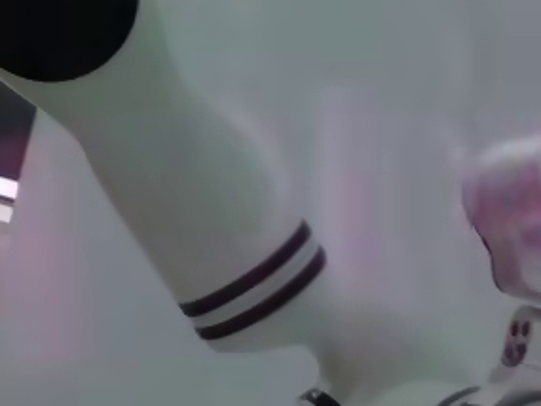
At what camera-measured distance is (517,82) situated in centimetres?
71.4

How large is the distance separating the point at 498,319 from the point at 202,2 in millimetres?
277

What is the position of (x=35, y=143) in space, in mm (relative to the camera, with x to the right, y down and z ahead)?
(-157, -40, 768)

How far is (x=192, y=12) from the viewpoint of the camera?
2.438 ft

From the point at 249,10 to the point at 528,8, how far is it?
0.17m

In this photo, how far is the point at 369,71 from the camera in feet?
2.39

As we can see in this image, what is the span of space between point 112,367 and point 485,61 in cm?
31.4

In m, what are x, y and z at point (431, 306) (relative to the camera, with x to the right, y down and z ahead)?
(0.103, 0.066, 0.731)

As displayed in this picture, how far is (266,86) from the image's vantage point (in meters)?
0.74

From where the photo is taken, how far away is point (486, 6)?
71.5cm

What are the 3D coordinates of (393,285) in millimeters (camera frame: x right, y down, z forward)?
(79, 53, 734)

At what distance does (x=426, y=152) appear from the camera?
72.6 centimetres

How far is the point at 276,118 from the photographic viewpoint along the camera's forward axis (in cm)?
73.9

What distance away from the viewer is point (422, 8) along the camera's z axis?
72.1cm

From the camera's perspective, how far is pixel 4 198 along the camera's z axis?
5.39 m

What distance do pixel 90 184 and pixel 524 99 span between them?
0.940ft

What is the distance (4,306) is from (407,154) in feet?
0.95

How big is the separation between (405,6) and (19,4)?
1.323 ft
